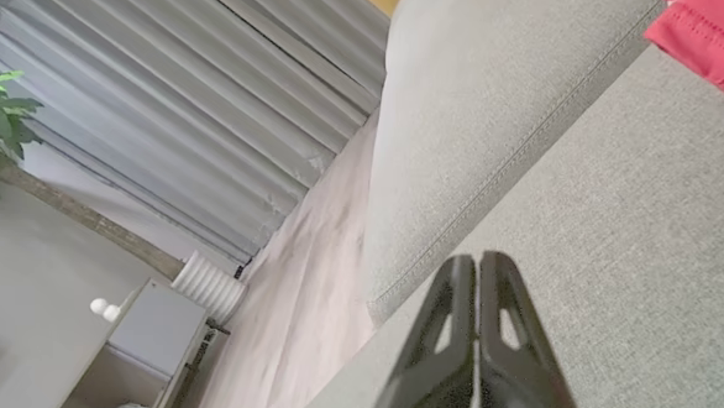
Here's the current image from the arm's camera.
1. From this vantage point, how far off is point column 564, row 118?
1) 35 cm
2) 54 cm
3) 85 cm
4) 133 cm
2) 54 cm
2. From this vantage point, how far off is point column 148, row 106?
1) 395 cm
2) 1344 cm
3) 728 cm
1) 395 cm
3. From this vantage point, how far off is point column 421, row 137?
1) 76 cm
2) 49 cm
1) 76 cm
4. From this vantage point, how far off is point column 156, row 126?
1) 399 cm
2) 203 cm
1) 399 cm
5. From this vantage point, how far off is point column 114, row 345?
1) 276 cm
2) 445 cm
1) 276 cm
6. From this vantage point, how far off is point column 515, row 40?
1) 141 cm
2) 66 cm
2) 66 cm
7. What depth would a depth sensor at the camera report for point column 673, row 318?
1) 14 cm
2) 28 cm
3) 20 cm
3) 20 cm
8. What distance is there between point column 673, row 318 and point column 515, row 40?
1) 28 cm
2) 52 cm
2) 52 cm
